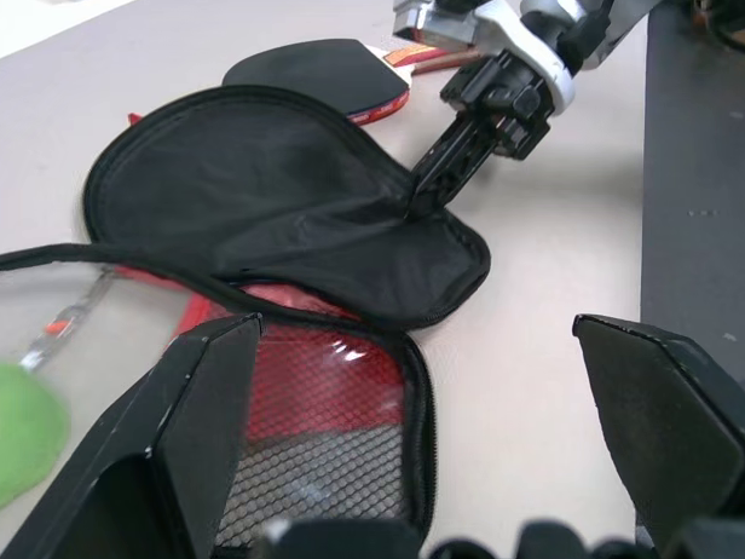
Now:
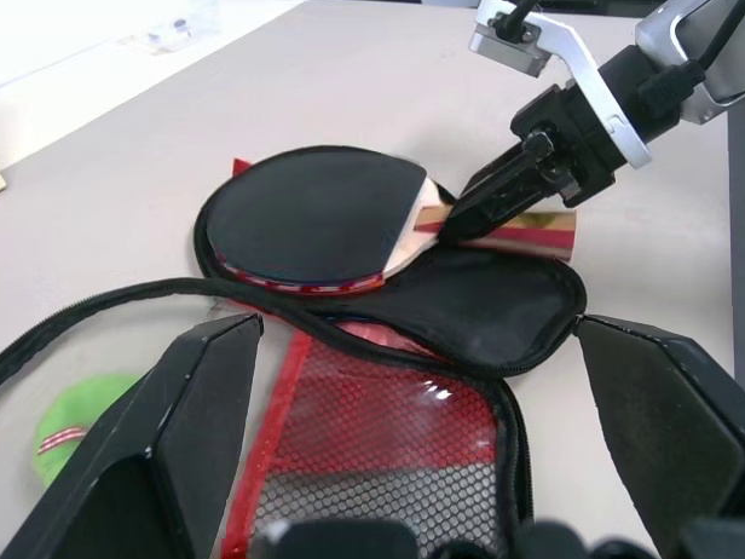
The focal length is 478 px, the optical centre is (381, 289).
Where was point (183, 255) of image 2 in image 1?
[70, 218]
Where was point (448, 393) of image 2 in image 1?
[355, 354]
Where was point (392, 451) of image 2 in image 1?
[295, 417]
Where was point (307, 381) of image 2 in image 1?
hidden
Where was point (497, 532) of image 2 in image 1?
[401, 494]
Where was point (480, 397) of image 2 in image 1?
[389, 357]
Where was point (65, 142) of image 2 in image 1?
out of view
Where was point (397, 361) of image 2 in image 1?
[303, 322]
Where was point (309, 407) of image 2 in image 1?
hidden
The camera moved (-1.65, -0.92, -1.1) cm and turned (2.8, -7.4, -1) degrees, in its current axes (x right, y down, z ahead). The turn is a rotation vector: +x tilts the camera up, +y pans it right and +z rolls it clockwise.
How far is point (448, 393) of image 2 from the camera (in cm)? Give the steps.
Same point in image 1: (355, 354)
Lens distortion: small
Corrected for the turn = (355, 354) rotated by (-2.8, 7.4, 1) degrees = (416, 378)
Parallax in x = 416 - 448 = -32 px
Pixels from centre = 416 - 381 = 35 px
Depth = (focal length · move right - pixels from centre · move ahead) / parallax = (478 · (-1.65) - 35 · (-1.1)) / (-32) = (-788.7 - (-38.5)) / (-32) = -750.2 / (-32) = 23.4 cm
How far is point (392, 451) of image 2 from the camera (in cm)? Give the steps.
Same point in image 1: (295, 417)
Lens distortion: small
Corrected for the turn = (295, 417) rotated by (-2.8, 7.4, 1) degrees = (354, 439)
Parallax in x = 354 - 392 = -38 px
Pixels from centre = 354 - 381 = -27 px
Depth = (focal length · move right - pixels from centre · move ahead) / parallax = (478 · (-1.65) - (-27) · (-1.1)) / (-38) = (-788.7 - 29.7) / (-38) = -818.4 / (-38) = 21.5 cm
